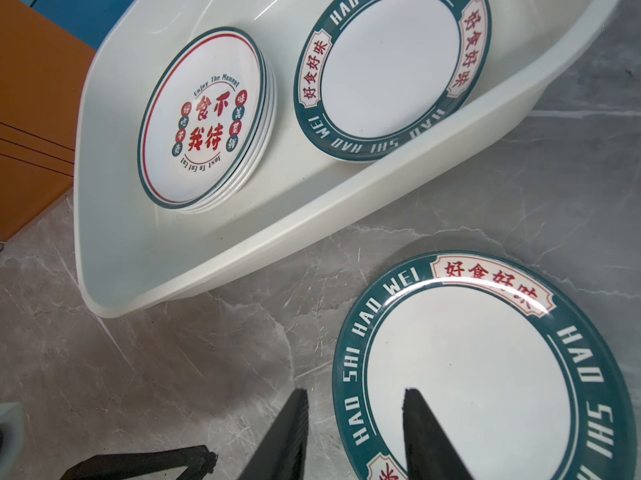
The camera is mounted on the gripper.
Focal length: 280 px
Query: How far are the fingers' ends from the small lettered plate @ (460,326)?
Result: 13.5 cm.
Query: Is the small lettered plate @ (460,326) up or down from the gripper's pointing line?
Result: Down.
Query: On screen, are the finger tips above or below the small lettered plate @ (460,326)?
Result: Below.
